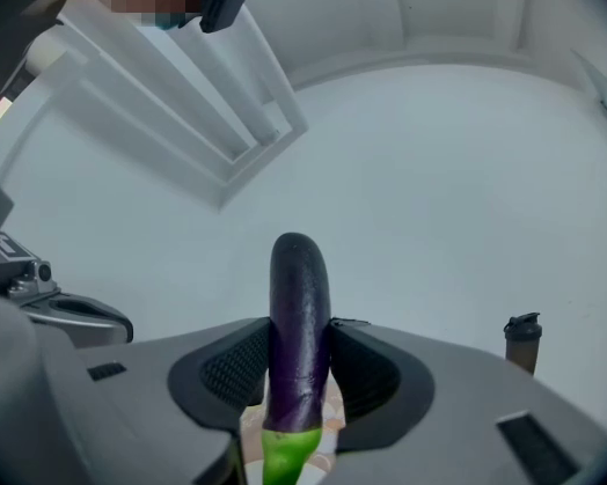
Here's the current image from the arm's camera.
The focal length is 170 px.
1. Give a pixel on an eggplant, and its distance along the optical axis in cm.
(300, 322), 10.1 centimetres
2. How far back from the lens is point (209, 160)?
87.3 centimetres
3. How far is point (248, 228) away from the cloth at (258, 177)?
cloth not found
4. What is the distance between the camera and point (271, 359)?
9.8 centimetres
